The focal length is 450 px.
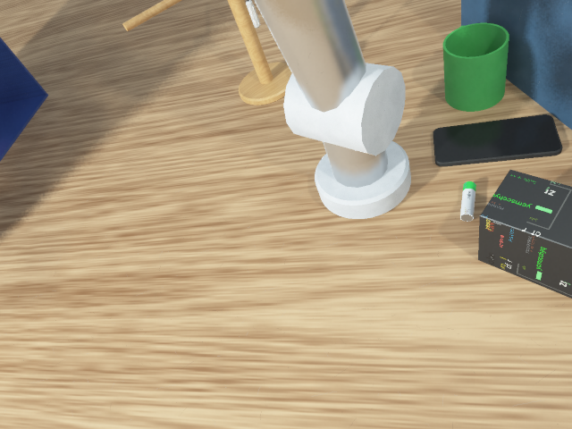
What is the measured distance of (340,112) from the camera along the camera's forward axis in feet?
1.50

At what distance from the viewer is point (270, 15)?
0.38 meters

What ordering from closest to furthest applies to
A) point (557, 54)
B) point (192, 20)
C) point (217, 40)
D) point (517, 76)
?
point (557, 54) < point (517, 76) < point (217, 40) < point (192, 20)

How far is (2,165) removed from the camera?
0.93 meters

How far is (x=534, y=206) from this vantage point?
419 mm

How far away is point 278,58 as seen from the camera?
0.87 m

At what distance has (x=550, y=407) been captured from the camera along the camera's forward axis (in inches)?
15.10

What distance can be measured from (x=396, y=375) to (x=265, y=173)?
35.0cm

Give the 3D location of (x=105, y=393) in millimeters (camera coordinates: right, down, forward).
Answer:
(-207, 206, 520)

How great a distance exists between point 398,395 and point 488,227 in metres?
0.18

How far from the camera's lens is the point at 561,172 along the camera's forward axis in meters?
0.53

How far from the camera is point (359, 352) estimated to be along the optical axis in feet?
1.52

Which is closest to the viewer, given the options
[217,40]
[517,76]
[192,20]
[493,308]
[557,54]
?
[493,308]

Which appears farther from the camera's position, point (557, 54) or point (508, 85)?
point (508, 85)

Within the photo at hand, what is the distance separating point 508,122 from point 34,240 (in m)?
0.73

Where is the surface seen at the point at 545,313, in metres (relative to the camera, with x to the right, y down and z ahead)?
(0.249, 0.095, 0.433)

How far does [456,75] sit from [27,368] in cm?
67.5

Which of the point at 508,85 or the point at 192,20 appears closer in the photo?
the point at 508,85

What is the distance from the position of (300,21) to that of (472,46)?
0.37 meters

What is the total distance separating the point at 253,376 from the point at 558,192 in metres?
0.35

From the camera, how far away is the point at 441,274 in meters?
0.49

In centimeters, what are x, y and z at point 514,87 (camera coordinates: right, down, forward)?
(32.1, -17.9, 63.5)
